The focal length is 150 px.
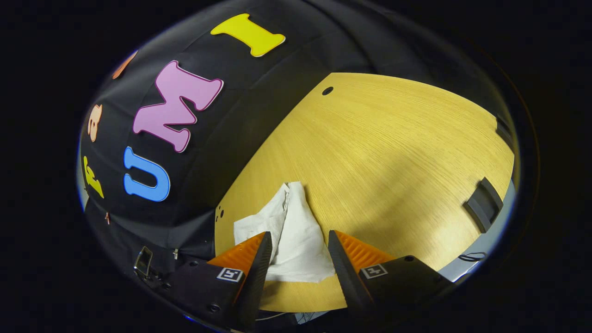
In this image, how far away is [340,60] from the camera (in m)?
0.514

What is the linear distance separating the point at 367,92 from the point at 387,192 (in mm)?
334

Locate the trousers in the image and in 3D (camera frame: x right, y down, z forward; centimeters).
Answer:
(296, 231), at (-0.1, 13.7, 26.9)

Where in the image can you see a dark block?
[483,203]

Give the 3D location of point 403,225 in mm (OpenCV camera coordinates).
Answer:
(151, 89, 155)

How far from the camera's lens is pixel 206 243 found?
33.21 inches

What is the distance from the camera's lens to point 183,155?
1.696ft

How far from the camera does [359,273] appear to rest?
0.206 ft

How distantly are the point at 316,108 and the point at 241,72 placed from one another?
34.7 centimetres

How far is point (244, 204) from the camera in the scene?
21.34 inches

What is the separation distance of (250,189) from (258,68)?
571 millimetres

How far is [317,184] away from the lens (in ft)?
1.072

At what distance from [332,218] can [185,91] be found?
2.151ft

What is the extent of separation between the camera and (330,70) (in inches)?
23.72

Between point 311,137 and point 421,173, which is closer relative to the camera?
point 421,173

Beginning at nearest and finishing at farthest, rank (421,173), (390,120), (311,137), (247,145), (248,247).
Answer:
(248,247)
(421,173)
(390,120)
(311,137)
(247,145)

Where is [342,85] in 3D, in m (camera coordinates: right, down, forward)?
(0.175, -0.367, 0.463)

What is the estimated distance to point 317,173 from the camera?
343 millimetres

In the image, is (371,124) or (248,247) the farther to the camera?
(371,124)
